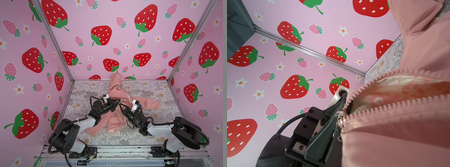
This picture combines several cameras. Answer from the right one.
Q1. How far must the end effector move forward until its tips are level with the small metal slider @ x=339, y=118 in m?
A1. ~0.008 m

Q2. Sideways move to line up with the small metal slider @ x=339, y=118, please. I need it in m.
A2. 0.003 m left

